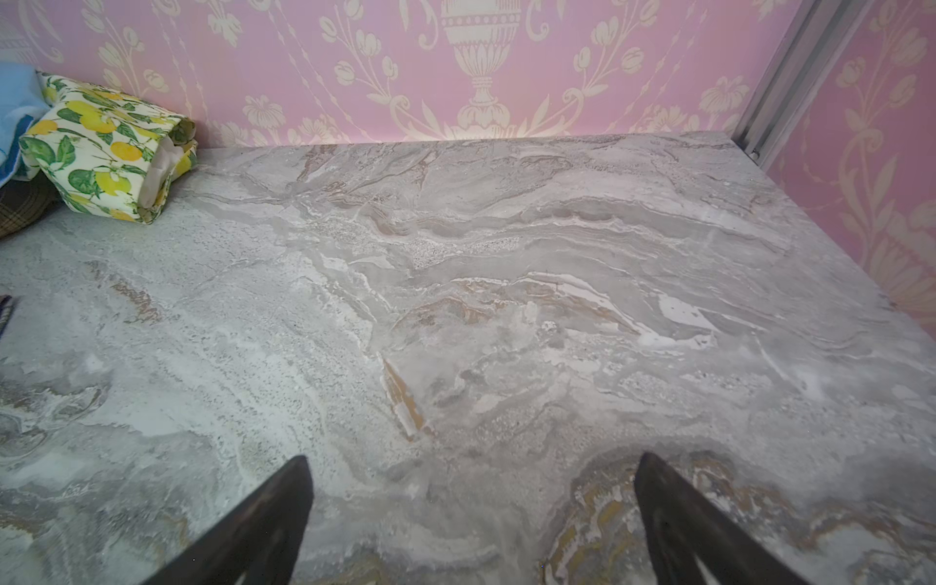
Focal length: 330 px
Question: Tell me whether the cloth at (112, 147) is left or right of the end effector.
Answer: Left

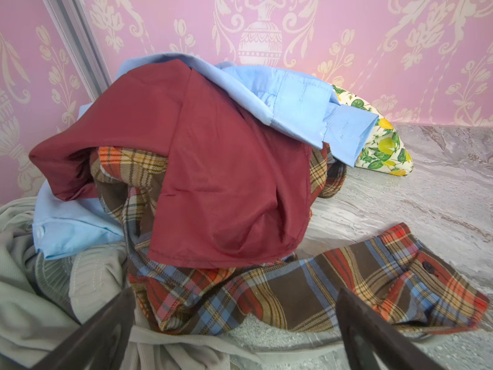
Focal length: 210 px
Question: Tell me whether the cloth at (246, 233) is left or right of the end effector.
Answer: Right

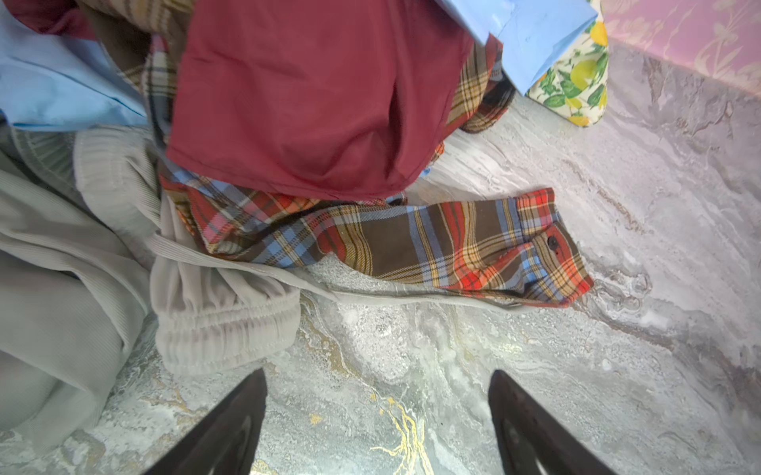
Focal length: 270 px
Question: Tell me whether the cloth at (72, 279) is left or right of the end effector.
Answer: Left

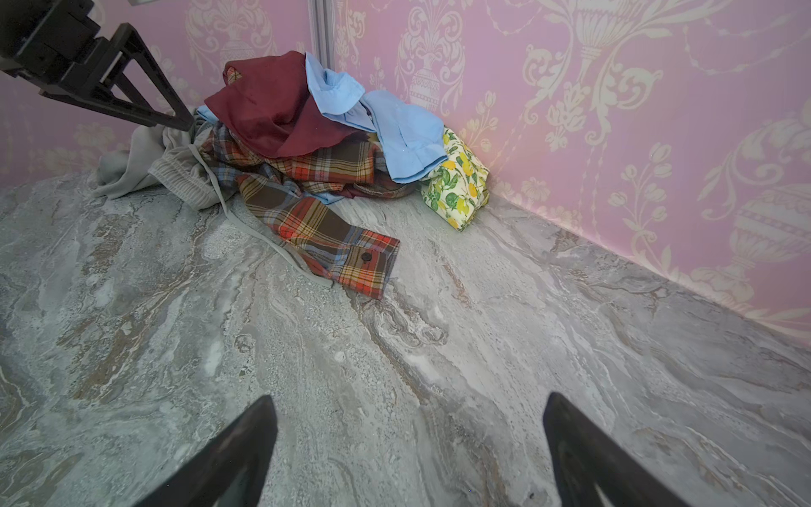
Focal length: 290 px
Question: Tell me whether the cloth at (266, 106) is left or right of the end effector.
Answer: Left

